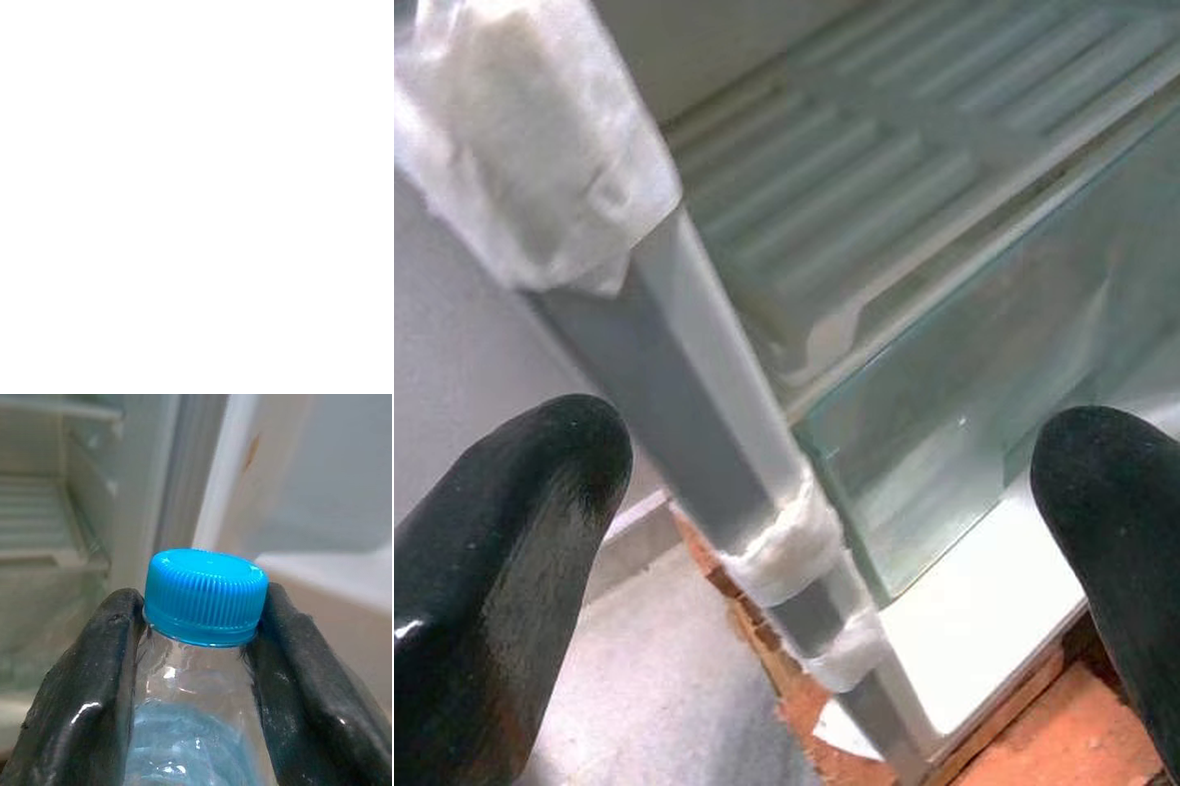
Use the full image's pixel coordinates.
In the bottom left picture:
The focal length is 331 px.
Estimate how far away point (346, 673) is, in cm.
6.2
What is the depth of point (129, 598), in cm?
8.6
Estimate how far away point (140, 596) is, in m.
0.09
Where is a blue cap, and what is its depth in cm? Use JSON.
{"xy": [206, 596], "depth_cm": 7.3}
